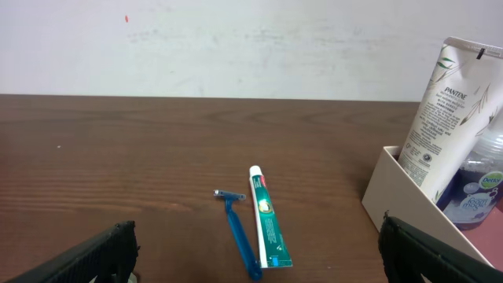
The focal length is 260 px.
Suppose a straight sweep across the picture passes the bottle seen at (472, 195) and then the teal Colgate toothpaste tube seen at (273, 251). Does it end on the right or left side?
left
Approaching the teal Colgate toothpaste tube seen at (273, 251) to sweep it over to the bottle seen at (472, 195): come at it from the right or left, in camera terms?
left
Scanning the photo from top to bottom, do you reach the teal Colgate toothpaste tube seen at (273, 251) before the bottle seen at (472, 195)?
no
